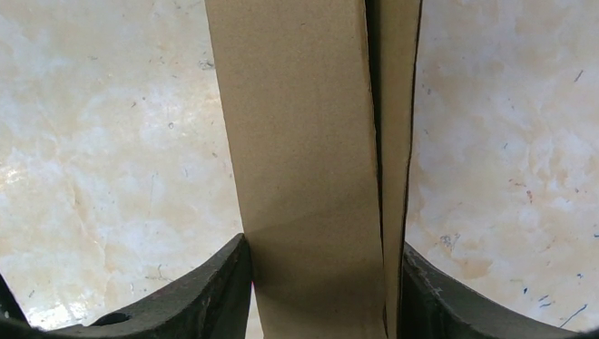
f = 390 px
Q: Work out whether the surface at (270, 183) or the surface at (228, 227) is the more distant one.
A: As for the surface at (270, 183) and the surface at (228, 227), the farther away is the surface at (228, 227).
Q: Estimate the distance from the camera to the box at pixel (310, 150). Give it in inches.
A: The scene depth at the box at pixel (310, 150) is 4.8 inches.
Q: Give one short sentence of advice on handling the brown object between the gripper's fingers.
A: Grip it gently by its sides so it doesn't get crushed or bent.
Q: Say the depth of the surface at (371, 90). Give it in inches.
A: From the lens, the surface at (371, 90) is about 4.6 inches away.
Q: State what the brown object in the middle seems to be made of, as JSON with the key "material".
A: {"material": "cardboard"}
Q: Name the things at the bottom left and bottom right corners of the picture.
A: Dark gripper fingers
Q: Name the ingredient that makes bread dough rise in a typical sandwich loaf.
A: Yeast
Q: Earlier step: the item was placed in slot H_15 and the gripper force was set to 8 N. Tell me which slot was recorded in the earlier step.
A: H_15
